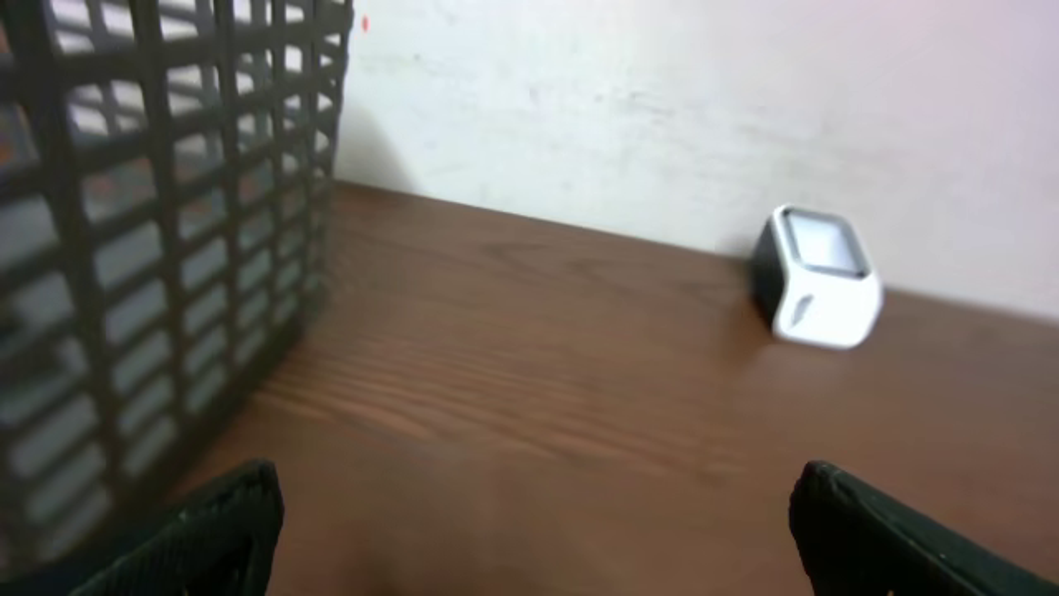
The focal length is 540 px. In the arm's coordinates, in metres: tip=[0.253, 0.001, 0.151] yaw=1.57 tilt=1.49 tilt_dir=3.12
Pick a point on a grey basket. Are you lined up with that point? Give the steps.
Grey basket: pixel (171, 96)
Where the gripper would land if lowered vertically: below the image
Offset right in the image ~ -0.126 m
Offset up in the image ~ 0.121 m
Image right, in the arm's axes = (cos(yaw), sin(yaw)) = (cos(1.57), sin(1.57)) = (0.001, 1.000)
Image up, in the arm's axes = (-sin(yaw), cos(yaw)) = (-1.000, 0.001)
Move = offset right * image right + offset up * image up = -0.126 * (0.001, 1.000) + 0.121 * (-1.000, 0.001) = (-0.121, -0.126) m
Goal = tip + move = (0.253, 0.001) + (-0.121, -0.126) = (0.132, -0.125) m
Distance to move = sqrt((-0.121)**2 + (-0.126)**2) = 0.175 m
Lined up (within 0.02 m)? 0.175 >= 0.02, so no
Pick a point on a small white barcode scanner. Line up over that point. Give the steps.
Small white barcode scanner: pixel (814, 280)
Where the gripper would land if lowered vertically: below the image
Offset right in the image ~ 0.265 m
Offset up in the image ~ 0.337 m
Image right, in the arm's axes = (cos(yaw), sin(yaw)) = (cos(1.57), sin(1.57)) = (0.001, 1.000)
Image up, in the arm's axes = (-sin(yaw), cos(yaw)) = (-1.000, 0.001)
Move = offset right * image right + offset up * image up = 0.265 * (0.001, 1.000) + 0.337 * (-1.000, 0.001) = (-0.337, 0.265) m
Goal = tip + move = (0.253, 0.001) + (-0.337, 0.265) = (-0.084, 0.266) m
Distance to move = sqrt((-0.337)**2 + 0.265**2) = 0.429 m
Lined up already (within 0.02 m)? 0.429 >= 0.02, so no
